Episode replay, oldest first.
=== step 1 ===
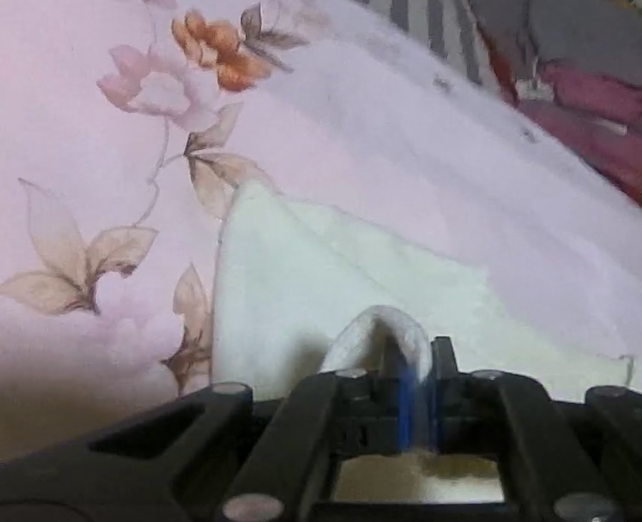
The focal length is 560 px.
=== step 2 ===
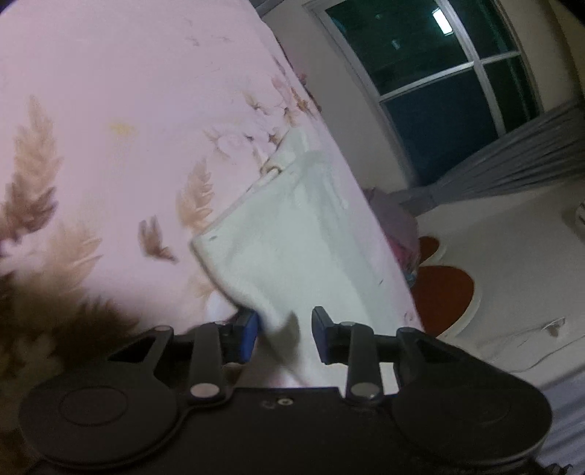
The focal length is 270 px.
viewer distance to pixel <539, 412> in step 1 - 8.9 cm
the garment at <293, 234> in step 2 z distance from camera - 20.2 cm
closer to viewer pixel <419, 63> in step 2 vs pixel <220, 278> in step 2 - pixel <220, 278> in step 2
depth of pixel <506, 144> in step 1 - 42.7 cm
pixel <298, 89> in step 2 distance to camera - 40.5 cm
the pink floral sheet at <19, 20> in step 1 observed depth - 21.3 cm
